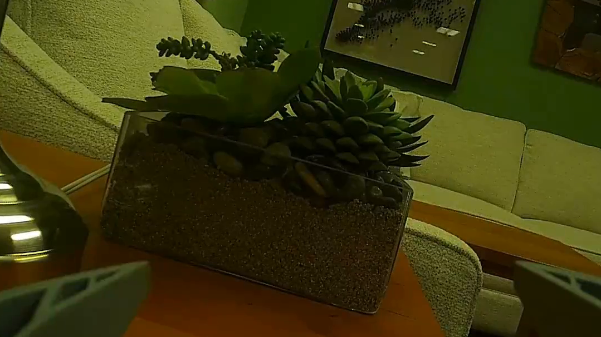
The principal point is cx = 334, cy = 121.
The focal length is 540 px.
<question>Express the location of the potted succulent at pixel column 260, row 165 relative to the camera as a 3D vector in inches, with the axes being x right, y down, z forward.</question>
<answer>(-1.9, 1.2, 14.0)</answer>
